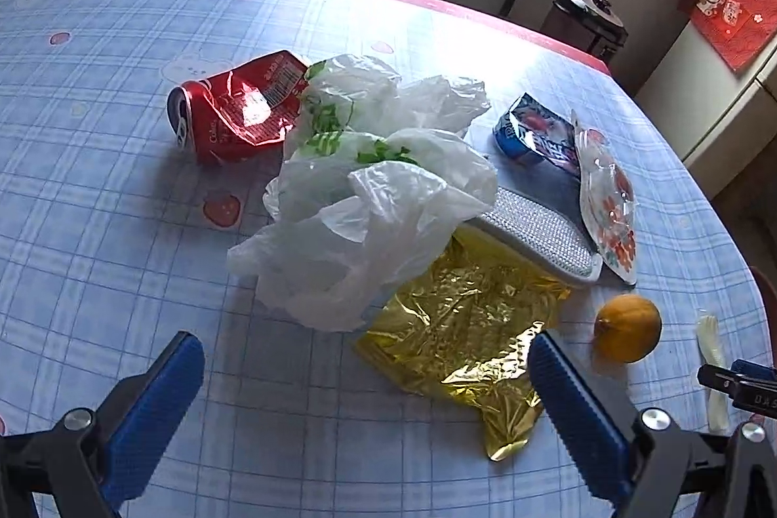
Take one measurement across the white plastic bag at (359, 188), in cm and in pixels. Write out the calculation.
Physical size ≈ 7.4 cm
Opposite edges: (287, 156), (452, 230)
Size in pixels = √((452 - 287)² + (230 - 156)²) = 181 px
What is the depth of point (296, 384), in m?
0.197
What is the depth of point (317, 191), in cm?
16.1
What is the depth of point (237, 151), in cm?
24.4
